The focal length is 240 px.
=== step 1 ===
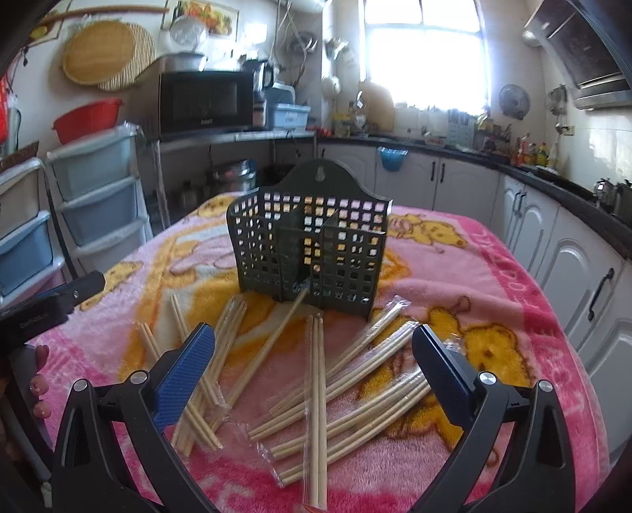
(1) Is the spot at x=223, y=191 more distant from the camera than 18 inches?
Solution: yes
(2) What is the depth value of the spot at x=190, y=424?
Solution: 5.6 inches
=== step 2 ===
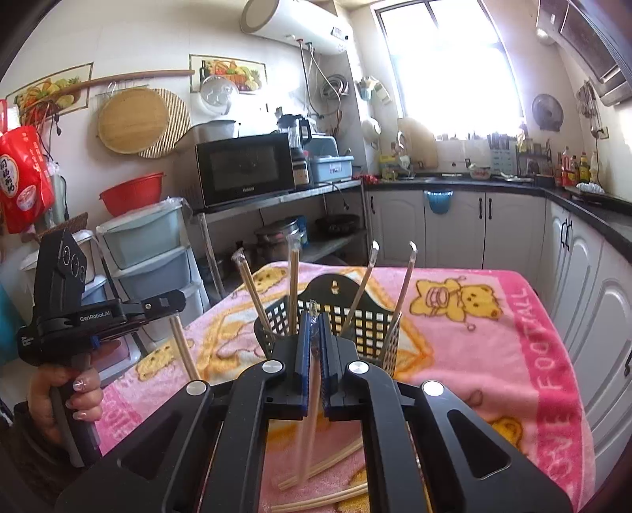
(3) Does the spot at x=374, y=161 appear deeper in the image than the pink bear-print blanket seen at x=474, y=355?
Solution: yes
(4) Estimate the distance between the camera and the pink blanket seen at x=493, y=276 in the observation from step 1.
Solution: 13.2 inches
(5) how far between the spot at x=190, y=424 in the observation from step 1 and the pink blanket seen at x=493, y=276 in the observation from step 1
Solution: 18.3 inches
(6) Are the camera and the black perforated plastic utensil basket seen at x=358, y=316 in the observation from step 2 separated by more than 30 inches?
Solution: no
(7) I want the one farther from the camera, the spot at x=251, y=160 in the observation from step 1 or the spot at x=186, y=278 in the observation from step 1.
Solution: the spot at x=251, y=160 in the observation from step 1
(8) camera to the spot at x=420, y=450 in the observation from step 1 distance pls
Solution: 5.0 inches
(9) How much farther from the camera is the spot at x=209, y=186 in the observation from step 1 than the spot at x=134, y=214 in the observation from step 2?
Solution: 16.3 inches
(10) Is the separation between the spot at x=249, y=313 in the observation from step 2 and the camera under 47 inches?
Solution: yes
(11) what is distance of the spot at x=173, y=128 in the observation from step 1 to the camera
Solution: 26.4 inches
